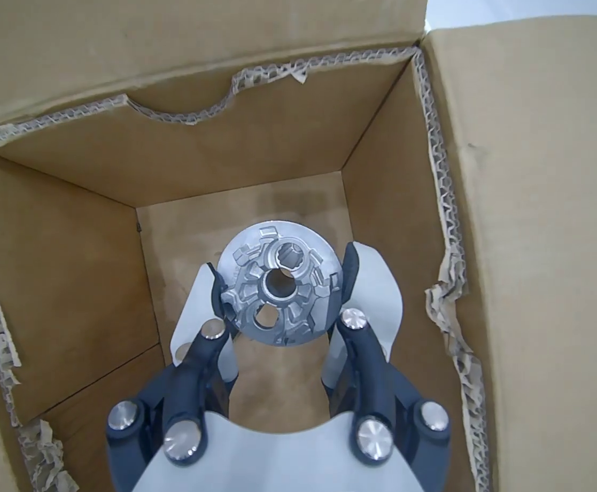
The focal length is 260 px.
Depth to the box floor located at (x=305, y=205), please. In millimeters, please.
270
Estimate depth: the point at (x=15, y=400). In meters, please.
0.116
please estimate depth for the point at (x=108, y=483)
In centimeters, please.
15.7
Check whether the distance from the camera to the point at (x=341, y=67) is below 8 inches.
Yes
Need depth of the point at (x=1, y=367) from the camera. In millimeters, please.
114
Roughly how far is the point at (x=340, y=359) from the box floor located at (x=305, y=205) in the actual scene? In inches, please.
7.9
